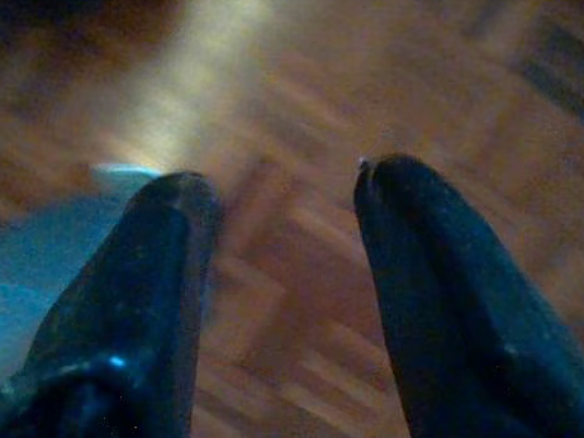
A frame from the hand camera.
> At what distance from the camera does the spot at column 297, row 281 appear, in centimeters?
Approx. 64.6 centimeters
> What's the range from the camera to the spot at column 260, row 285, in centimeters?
Approx. 64.7 centimeters
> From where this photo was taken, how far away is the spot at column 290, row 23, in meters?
Approx. 0.605 meters
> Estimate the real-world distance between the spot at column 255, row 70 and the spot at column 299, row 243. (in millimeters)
Approx. 218 millimeters
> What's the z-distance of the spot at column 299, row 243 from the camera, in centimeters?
Approx. 63.6 centimeters
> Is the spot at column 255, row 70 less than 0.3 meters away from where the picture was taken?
No
